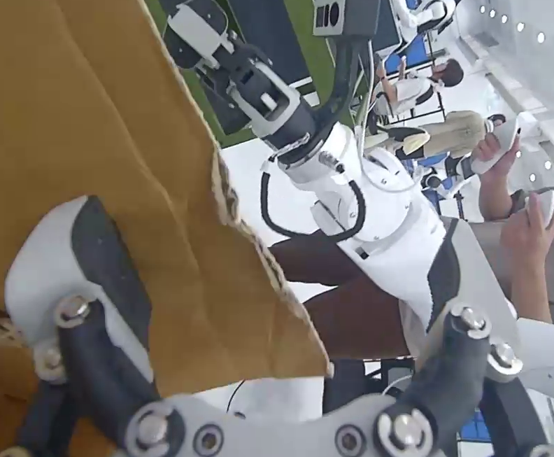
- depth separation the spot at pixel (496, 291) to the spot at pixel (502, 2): 542.1 cm.
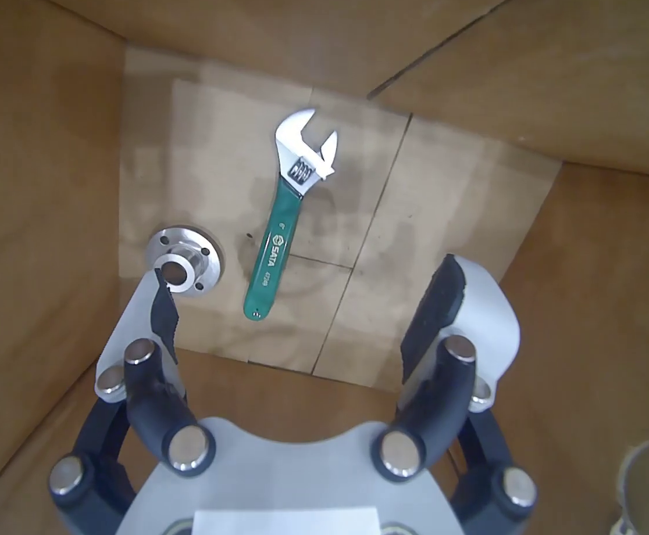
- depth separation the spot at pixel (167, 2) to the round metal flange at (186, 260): 10.2 cm.
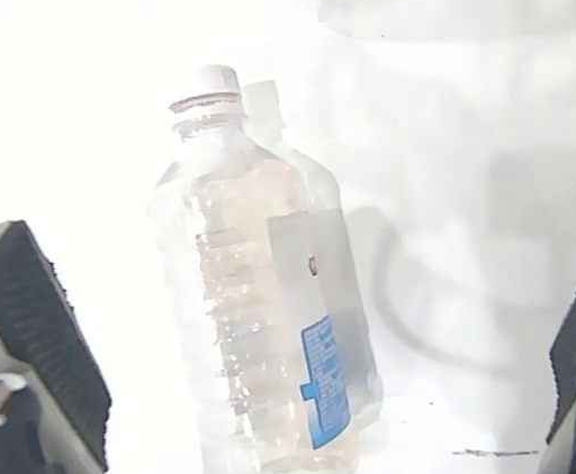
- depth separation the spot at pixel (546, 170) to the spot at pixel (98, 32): 6.2 cm.
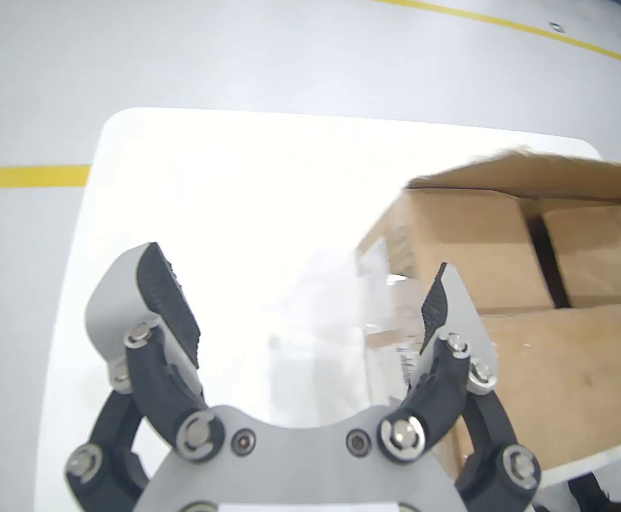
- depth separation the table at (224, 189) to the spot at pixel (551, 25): 167.1 cm.
